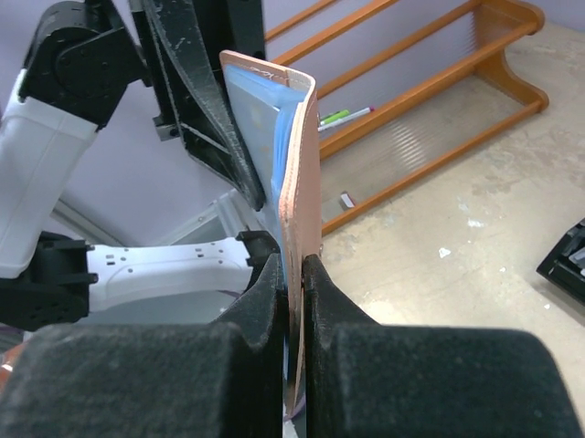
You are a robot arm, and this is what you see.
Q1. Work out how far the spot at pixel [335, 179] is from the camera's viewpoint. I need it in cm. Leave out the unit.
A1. 72.4

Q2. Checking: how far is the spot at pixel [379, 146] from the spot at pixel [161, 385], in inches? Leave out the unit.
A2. 29.3

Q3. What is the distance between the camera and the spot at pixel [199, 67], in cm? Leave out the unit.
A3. 18.9

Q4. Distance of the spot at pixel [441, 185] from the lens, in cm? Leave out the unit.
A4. 63.5

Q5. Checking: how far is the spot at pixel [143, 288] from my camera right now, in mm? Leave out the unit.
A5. 427

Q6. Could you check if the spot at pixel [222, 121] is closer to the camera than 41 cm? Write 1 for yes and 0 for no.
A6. 1

